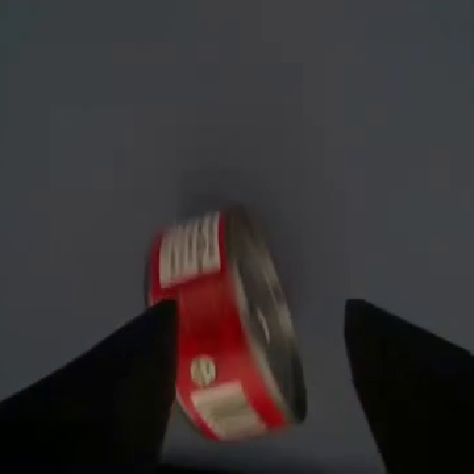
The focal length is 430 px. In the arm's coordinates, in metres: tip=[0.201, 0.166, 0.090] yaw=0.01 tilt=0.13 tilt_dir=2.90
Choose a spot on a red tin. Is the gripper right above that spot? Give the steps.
Red tin: at (221, 323)
Where the gripper would land: (269, 216)
Gap right in the image ≈ -0.012 m
Gap up in the image ≈ -0.010 m
Image right, in the arm's axes = (cos(yaw), sin(yaw)) = (cos(0.01), sin(0.01)) = (1.000, 0.010)
Image up, in the arm's axes = (-sin(yaw), cos(yaw)) = (-0.010, 1.000)
Move = gap right × image right + gap up × image up = -0.012 × (1.000, 0.010) + (-0.010) × (-0.010, 1.000) = (-0.012, -0.010) m
New position = tip + move = (0.201, 0.166) + (-0.012, -0.010) = (0.189, 0.156) m
Distance to move = √((-0.012)² + (-0.010)²) = 0.016 m
Lined up (within 0.02 m)? 0.016 < 0.02, so yes
